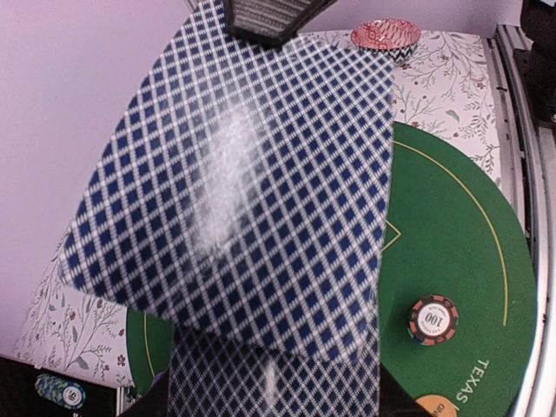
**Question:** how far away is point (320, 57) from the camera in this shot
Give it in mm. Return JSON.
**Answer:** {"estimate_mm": 73}

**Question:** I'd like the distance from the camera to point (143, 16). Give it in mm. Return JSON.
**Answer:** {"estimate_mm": 563}

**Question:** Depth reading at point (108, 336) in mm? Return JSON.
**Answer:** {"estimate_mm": 341}

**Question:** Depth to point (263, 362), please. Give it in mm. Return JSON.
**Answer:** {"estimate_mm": 65}

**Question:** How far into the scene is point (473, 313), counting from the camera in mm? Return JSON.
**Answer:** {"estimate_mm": 218}

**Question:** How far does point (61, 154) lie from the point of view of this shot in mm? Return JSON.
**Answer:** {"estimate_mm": 481}

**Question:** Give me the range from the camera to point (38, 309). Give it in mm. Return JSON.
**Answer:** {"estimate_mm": 425}

